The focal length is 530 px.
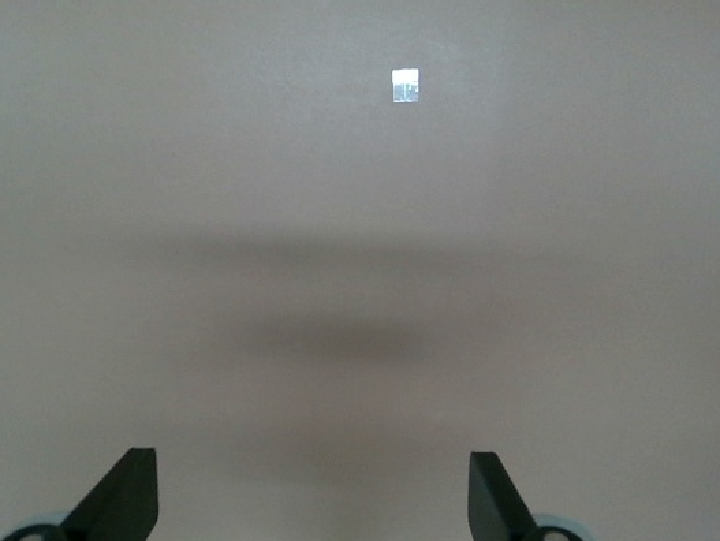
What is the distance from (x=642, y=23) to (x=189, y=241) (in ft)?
1.591

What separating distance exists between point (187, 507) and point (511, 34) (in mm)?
618

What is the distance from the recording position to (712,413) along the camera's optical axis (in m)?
0.586

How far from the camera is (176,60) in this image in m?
0.498

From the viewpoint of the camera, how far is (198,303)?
0.557 metres

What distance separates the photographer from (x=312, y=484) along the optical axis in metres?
0.608

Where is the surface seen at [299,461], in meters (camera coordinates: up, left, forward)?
(-0.216, 0.068, 0.601)

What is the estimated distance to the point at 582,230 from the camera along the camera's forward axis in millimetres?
538

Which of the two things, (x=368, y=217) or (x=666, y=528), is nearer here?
(x=368, y=217)

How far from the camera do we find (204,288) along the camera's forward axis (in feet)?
1.814

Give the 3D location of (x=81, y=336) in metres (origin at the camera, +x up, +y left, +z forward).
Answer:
(-0.072, 0.302, 0.566)

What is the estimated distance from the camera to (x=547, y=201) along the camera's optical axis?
0.531 m

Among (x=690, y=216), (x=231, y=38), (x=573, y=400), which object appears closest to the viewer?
(x=231, y=38)

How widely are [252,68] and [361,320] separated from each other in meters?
0.274

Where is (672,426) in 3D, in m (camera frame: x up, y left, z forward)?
(-0.172, -0.345, 0.590)

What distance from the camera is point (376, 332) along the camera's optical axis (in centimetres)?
56.4

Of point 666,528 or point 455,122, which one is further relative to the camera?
point 666,528

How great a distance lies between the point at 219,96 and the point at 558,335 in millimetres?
423

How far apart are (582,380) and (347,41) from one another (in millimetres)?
427

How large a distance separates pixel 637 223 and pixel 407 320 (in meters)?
0.251

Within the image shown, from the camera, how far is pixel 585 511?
0.615 m

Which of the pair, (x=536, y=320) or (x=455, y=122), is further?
(x=536, y=320)

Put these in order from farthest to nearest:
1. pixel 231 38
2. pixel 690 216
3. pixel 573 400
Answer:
pixel 573 400 > pixel 690 216 > pixel 231 38
